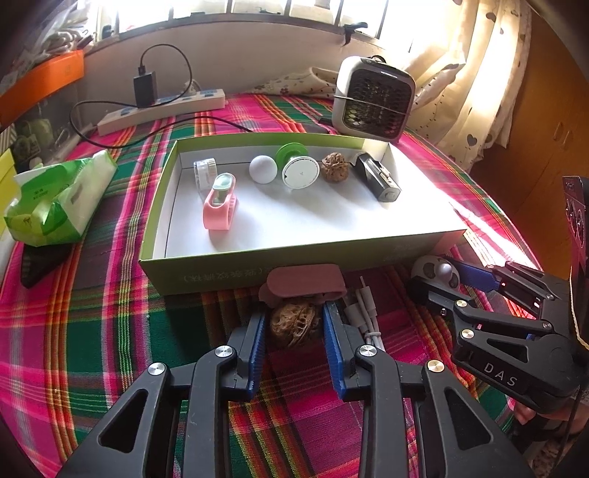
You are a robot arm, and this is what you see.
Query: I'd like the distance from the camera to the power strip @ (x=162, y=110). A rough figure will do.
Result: 29 cm
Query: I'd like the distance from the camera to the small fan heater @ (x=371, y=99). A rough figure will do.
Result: 26 cm
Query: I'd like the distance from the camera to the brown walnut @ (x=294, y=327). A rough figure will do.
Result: 10 cm
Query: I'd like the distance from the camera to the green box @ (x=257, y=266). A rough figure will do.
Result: 12 cm
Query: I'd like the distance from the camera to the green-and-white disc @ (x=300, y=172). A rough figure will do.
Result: 19 cm
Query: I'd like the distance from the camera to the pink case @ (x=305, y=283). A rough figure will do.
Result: 12 cm
